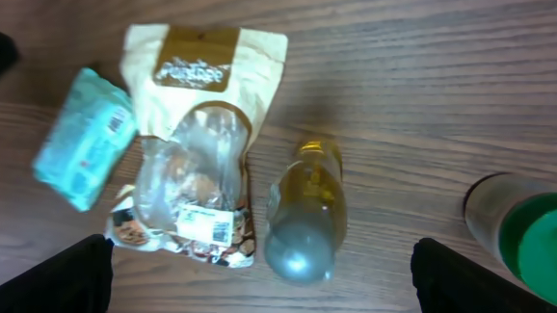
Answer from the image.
Is the snack bag near (202, 73) right of the gripper or left of it? left
Tell me which is closer to the gripper: the green-lidded jar near (521, 216) or the blue tissue pack near (92, 135). green-lidded jar
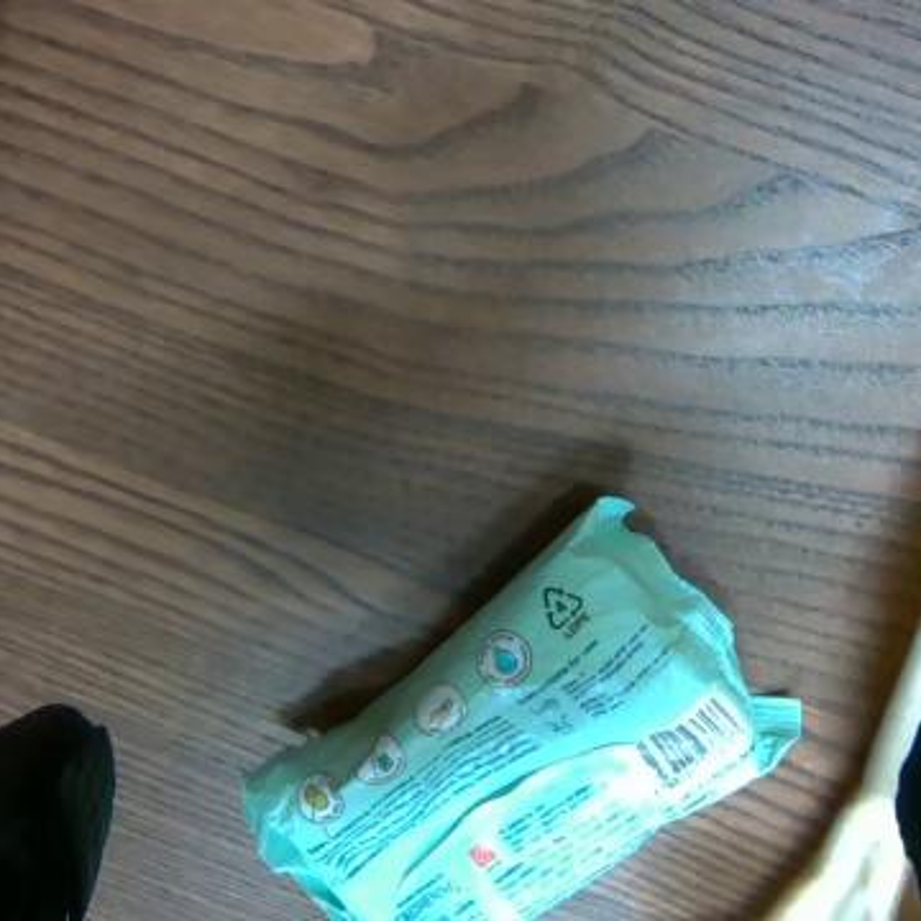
Is the barcode label near (699, 745) right of the gripper or left of it? right
